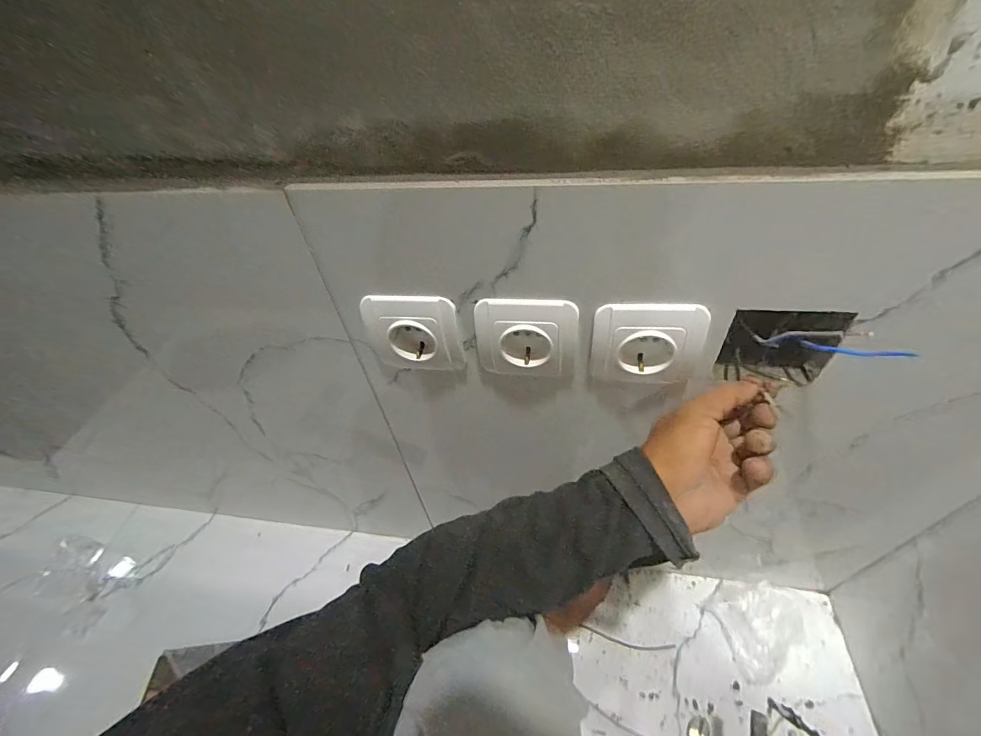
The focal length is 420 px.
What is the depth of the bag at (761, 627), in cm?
57.7
